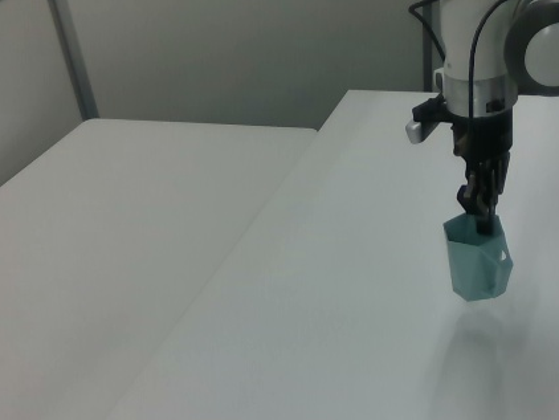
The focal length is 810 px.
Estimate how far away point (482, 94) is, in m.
0.96
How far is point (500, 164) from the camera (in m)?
1.06
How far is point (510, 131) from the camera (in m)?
1.02
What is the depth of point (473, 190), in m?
1.03
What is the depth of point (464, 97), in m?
0.97
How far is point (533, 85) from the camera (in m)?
0.86
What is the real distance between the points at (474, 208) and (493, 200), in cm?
4.0
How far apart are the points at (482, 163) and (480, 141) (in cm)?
3.6
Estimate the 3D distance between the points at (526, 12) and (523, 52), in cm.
4.9
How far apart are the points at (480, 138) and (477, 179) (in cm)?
5.7
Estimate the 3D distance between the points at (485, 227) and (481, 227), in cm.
0.7
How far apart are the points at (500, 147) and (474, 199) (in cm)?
7.1
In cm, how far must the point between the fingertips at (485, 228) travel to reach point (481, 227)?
1.8
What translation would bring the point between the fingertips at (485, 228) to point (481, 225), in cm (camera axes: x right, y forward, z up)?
-0.9, -1.6, 0.2
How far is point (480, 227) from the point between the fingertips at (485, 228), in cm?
1.9
